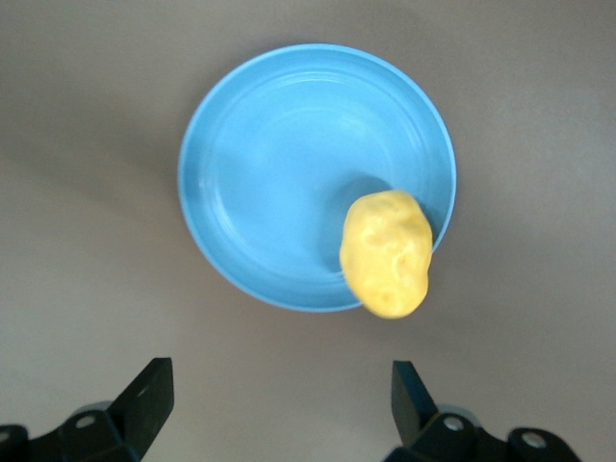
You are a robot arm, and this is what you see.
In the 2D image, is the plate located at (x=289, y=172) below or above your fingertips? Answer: above
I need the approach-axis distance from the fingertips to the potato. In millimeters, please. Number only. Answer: 87
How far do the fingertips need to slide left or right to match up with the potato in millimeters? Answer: 63 to the right
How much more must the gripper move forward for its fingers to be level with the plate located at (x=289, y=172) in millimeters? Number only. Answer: 131
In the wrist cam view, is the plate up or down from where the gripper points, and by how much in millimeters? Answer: 91 up
